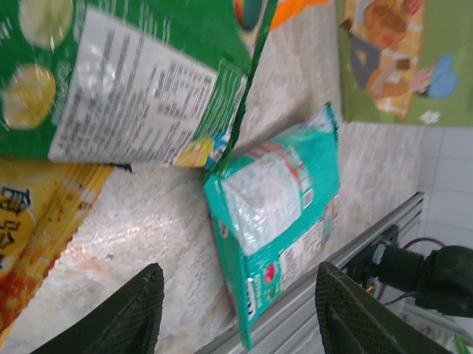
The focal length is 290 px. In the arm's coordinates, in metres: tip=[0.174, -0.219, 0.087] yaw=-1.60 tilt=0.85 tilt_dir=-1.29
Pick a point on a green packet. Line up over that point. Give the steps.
Green packet: at (115, 81)
Spot straight below the gripper: (122, 216)
Gap right in the picture ≈ -0.016 m
Gap up in the picture ≈ 0.064 m
Picture right, in the arm's axes = (cos(yaw), sin(yaw)) = (cos(-1.60), sin(-1.60)) = (-0.029, -1.000)
Picture up, in the arm's axes = (-sin(yaw), cos(yaw)) = (1.000, -0.029)
Move = gap right * picture right + gap up * picture up = -0.016 * (-0.029, -1.000) + 0.064 * (1.000, -0.029) = (0.064, 0.014) m
New position = tip + move = (0.174, -0.219) + (0.064, 0.014) = (0.238, -0.205) m
Length of the move = sqrt(0.064^2 + 0.014^2) = 0.066 m
Lined up to begin with (within 0.02 m)? 0.066 >= 0.02, so no
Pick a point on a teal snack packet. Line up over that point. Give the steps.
Teal snack packet: at (273, 200)
Spot straight below the gripper: (122, 216)
Gap right in the picture ≈ 0.090 m
Gap up in the picture ≈ -0.007 m (measured parallel to the ground, though from here the point appears above the landing spot)
Picture right, in the arm's axes = (cos(yaw), sin(yaw)) = (cos(-1.60), sin(-1.60)) = (-0.029, -1.000)
Picture up, in the arm's axes = (-sin(yaw), cos(yaw)) = (1.000, -0.029)
Move = gap right * picture right + gap up * picture up = 0.090 * (-0.029, -1.000) + (-0.007) * (1.000, -0.029) = (-0.010, -0.090) m
New position = tip + move = (0.174, -0.219) + (-0.010, -0.090) = (0.164, -0.309) m
Length of the move = sqrt((-0.010)^2 + (-0.090)^2) = 0.091 m
Lined up to begin with (within 0.02 m)? 0.091 >= 0.02, so no
